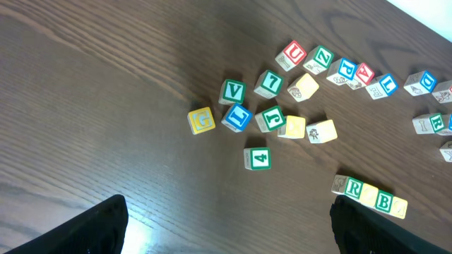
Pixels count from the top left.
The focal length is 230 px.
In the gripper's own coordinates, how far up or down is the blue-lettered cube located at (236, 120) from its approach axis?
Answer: 6.0 cm down
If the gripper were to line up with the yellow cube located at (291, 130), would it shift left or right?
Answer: right
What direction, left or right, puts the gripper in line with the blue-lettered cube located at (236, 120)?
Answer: right
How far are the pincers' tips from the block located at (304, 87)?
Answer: approx. 29.5 cm
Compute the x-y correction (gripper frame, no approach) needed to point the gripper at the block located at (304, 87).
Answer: 11.6 cm right and 2.7 cm down
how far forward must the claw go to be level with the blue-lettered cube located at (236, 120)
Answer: approx. 22.1 cm
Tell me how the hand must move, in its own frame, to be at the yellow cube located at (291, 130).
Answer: 9.4 cm right, 8.2 cm down and 23.1 cm forward
